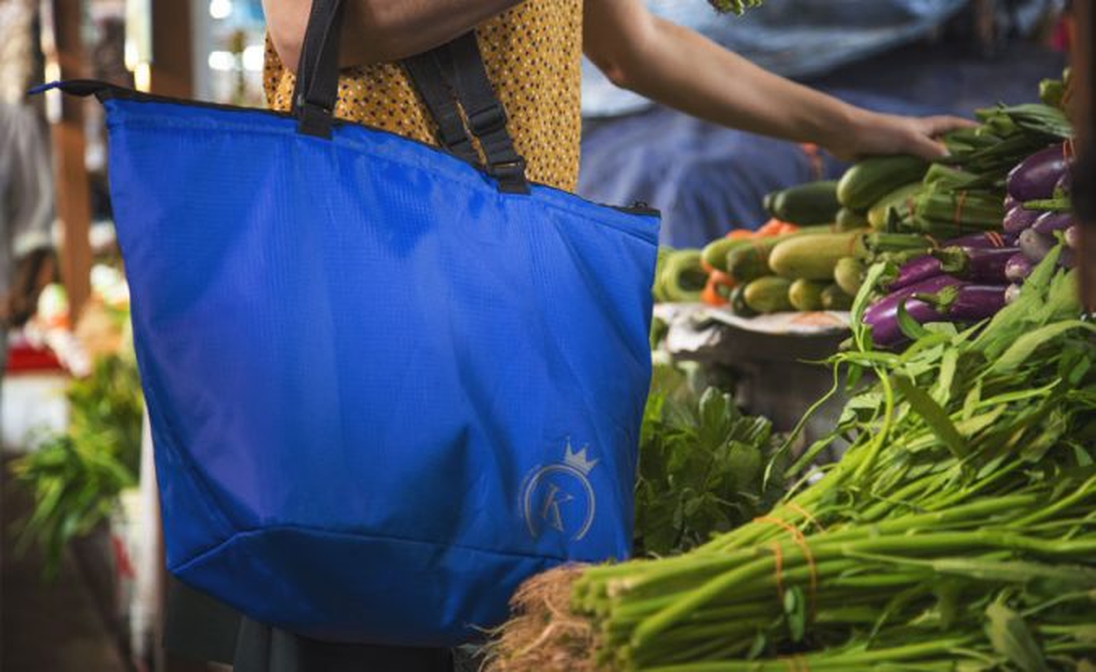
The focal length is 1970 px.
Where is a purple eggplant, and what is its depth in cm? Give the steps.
Pixel: (933, 306)
Endpoints: (865, 321), (1004, 290)
Size in pixels = sqrt((1004 - 865)^2 + (321 - 290)^2) = 142 px
True size ≈ 14.0 cm
Depth = focal length * true size / size in pixels = 1970 * 14.0 / 142 = 194.2 cm
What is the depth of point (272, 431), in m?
1.58
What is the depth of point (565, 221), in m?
1.69
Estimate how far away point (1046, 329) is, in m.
1.62
